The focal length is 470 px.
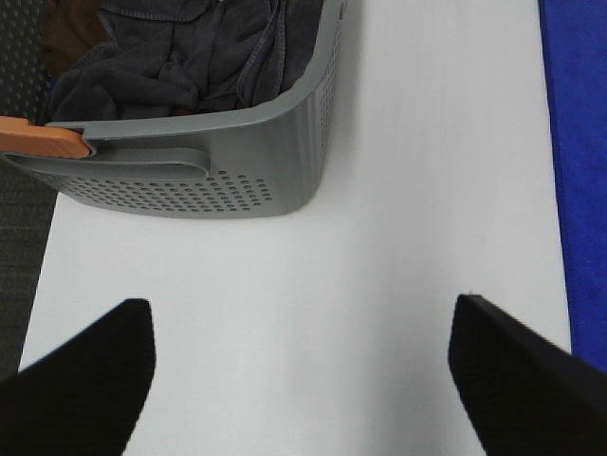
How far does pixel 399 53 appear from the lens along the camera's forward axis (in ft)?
1.476

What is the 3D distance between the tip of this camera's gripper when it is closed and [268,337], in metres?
0.267

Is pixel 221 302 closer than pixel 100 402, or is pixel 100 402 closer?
pixel 100 402

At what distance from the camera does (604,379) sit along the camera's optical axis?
0.080 m

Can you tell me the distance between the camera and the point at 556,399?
0.078 m

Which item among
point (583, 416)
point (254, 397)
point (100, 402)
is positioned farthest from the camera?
point (254, 397)

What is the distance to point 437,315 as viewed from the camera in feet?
1.221

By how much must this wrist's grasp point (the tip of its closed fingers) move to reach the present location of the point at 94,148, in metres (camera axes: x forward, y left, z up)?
(0.120, 0.106, 0.062)

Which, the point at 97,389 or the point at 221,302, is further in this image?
the point at 221,302

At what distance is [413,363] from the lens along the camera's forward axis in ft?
1.188

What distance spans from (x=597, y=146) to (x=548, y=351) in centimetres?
38.6

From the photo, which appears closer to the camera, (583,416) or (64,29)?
(583,416)

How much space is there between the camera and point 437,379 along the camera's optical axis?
35.7 centimetres

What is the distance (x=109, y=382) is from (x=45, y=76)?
1.277 ft

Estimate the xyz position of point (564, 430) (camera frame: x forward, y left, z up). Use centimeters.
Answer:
(7.5, -4.2, -3.5)

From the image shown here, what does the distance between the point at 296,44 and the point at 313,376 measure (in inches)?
10.63

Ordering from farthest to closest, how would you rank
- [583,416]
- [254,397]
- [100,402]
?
[254,397], [100,402], [583,416]

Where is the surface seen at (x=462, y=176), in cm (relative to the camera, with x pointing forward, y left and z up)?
(40.8, -14.0, 2.7)

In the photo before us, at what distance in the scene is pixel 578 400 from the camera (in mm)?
73

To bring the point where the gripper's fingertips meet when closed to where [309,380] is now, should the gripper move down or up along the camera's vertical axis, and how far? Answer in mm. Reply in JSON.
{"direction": "down", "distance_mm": 102}

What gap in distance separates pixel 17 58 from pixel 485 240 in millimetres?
406

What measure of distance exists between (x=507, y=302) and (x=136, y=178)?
29.2 cm

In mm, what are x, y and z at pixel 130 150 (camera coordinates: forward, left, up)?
(255, 93, 31)

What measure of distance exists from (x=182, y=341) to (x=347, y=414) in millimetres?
142

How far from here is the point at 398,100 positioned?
0.435 m

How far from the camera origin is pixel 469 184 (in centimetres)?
40.5

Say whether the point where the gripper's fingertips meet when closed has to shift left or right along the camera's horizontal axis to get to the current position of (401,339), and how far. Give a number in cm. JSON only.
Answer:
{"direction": "right", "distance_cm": 7.8}
